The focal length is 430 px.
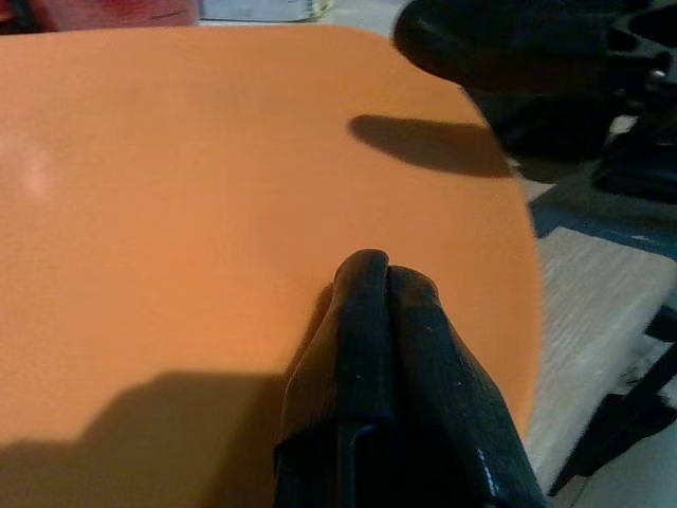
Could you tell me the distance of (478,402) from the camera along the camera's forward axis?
61 millimetres

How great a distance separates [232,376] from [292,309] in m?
0.021

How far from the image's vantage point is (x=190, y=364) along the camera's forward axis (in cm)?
9.2

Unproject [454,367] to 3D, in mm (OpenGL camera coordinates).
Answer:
(16, -18, -63)

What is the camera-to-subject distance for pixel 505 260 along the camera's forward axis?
11.4 cm

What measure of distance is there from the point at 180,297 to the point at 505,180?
10.3 centimetres

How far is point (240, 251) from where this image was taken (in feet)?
0.376

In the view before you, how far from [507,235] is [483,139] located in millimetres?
43

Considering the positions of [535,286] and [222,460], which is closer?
[222,460]

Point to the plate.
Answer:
(212, 189)

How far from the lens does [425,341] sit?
0.066 metres

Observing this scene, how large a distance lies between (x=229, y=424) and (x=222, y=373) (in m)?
0.012

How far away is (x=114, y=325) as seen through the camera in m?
0.098

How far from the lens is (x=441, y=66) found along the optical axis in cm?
12.5

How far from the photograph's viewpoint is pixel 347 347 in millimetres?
64

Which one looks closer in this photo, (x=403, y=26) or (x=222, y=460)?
(x=222, y=460)

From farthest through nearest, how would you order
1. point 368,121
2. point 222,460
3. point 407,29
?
1. point 368,121
2. point 407,29
3. point 222,460

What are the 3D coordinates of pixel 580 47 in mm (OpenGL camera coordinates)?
(61, 52, -109)
